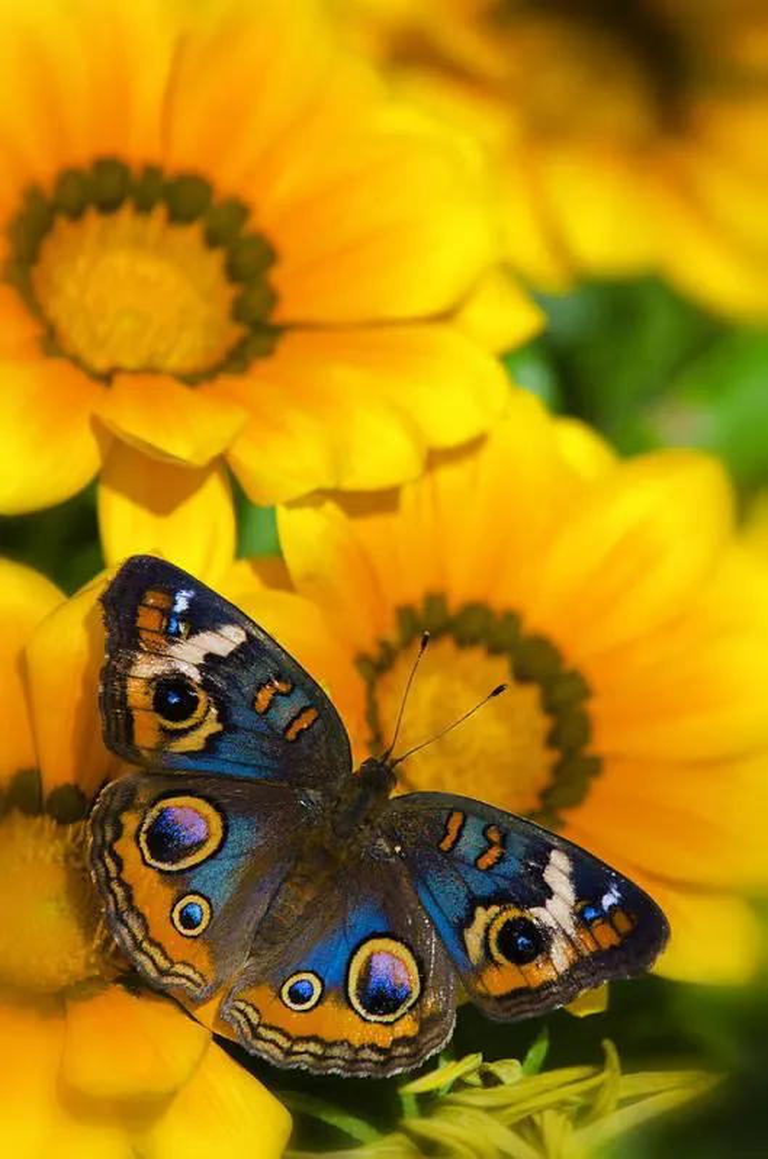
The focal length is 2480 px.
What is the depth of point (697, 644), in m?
0.230
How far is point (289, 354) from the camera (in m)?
0.234
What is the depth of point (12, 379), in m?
0.218
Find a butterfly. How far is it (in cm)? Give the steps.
Location: (317, 856)
Endpoints: (103, 708), (548, 1008)
Size in pixels = sqrt((548 - 103)^2 + (1008 - 708)^2) = 537 px
True size: about 4.4 cm
Depth = focal length * true size / size in pixels = 2480 * 4.4 / 537 = 20.3 cm
